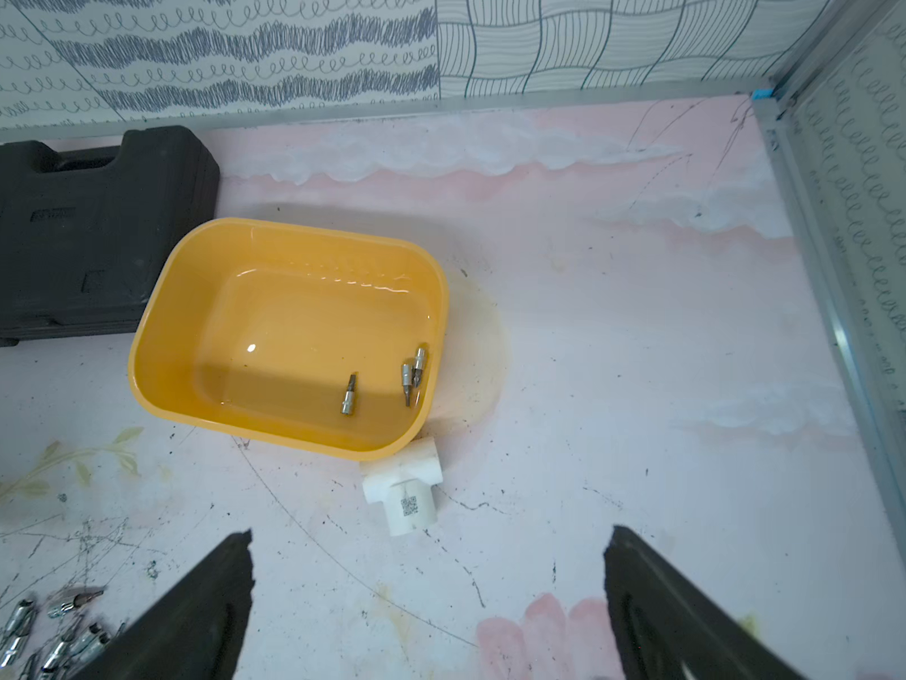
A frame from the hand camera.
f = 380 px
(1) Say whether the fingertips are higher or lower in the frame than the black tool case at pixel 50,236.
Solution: lower
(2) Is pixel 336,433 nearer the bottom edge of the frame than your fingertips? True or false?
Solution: false
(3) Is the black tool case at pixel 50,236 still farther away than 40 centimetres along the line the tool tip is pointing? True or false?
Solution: false
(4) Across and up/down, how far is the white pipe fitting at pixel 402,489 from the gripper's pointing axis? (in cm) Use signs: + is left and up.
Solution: +1.7, -13.4
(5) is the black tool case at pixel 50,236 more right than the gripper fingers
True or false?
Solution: false
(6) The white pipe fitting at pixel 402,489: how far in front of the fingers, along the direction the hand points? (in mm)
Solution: 140
